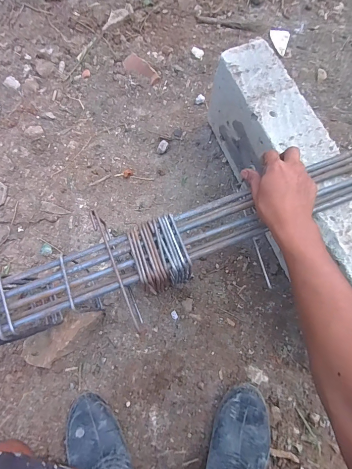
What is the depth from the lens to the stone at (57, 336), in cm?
58.7
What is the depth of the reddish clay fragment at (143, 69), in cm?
80.9
